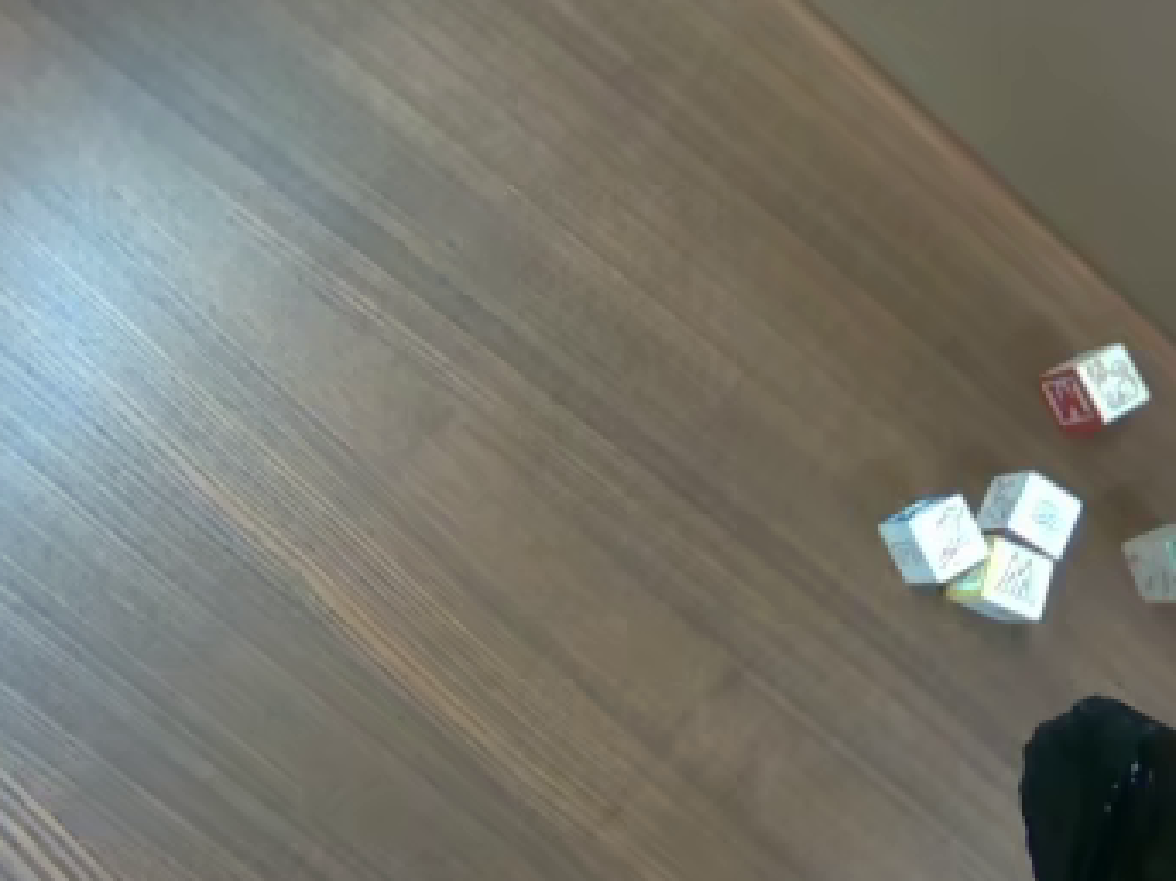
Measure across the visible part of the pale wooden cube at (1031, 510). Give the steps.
Physical span: about 3.9 cm
Edge pixels: (990, 493), (1072, 527)
Apparent span = sqrt((1072 - 990)^2 + (527 - 493)^2) = 89 px
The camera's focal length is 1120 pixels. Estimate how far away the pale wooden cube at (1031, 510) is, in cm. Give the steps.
Depth = focal length * physical span / apparent span = 1120 * 3.9 / 89 = 49.1 cm
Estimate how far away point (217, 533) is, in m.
0.46
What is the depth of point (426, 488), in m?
0.48
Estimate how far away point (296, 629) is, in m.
0.45
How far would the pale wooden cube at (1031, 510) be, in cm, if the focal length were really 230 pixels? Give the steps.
Depth = focal length * physical span / apparent span = 230 * 3.9 / 89 = 10.1 cm
